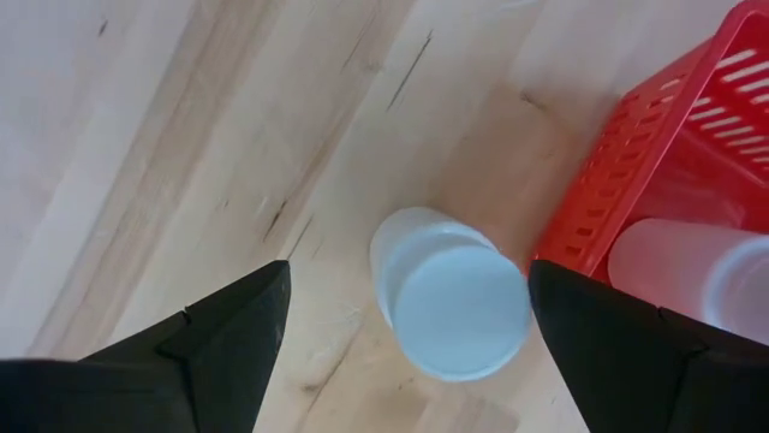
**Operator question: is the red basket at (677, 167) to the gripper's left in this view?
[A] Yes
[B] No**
B

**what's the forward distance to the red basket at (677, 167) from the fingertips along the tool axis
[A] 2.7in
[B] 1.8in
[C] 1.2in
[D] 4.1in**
A

